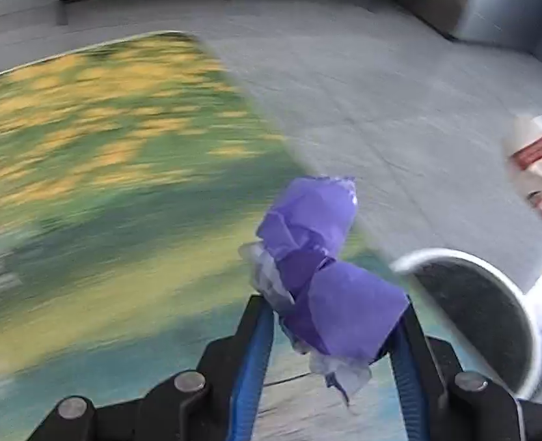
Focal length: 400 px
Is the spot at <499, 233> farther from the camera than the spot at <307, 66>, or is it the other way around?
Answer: spot at <307, 66>
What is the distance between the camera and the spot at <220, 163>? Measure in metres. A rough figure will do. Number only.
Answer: 0.28
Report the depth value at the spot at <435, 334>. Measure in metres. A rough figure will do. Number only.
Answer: 0.21
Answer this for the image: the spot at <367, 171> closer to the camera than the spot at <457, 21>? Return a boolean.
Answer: True
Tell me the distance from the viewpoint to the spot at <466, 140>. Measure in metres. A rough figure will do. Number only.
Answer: 1.20
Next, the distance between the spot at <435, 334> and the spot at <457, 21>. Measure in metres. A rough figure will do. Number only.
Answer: 2.01
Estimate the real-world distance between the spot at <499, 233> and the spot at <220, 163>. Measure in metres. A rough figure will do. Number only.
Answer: 0.92
